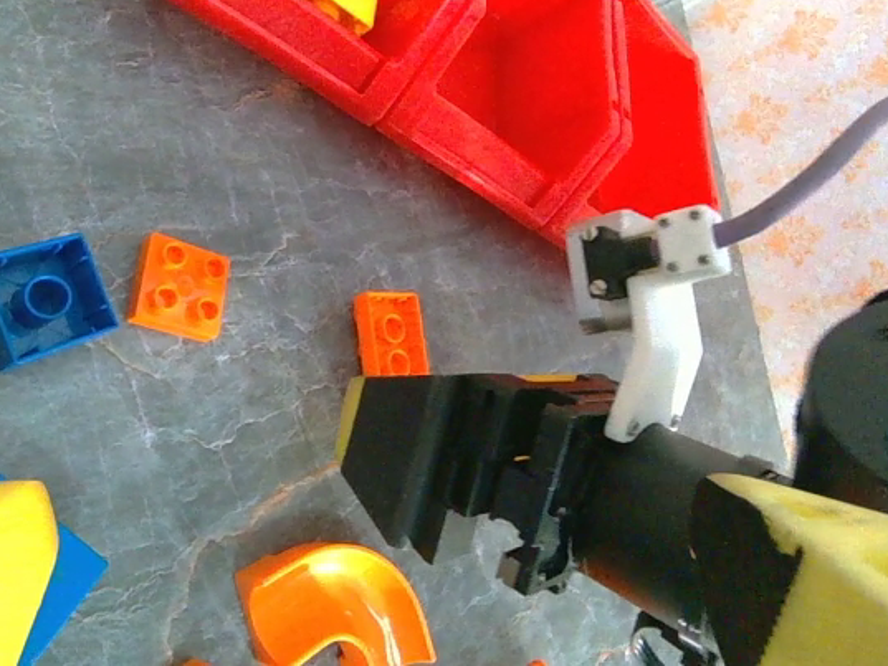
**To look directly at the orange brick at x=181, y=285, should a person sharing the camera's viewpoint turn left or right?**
left

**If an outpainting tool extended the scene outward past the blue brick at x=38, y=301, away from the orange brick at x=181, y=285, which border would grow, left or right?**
left

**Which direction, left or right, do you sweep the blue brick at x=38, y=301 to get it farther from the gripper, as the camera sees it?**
left

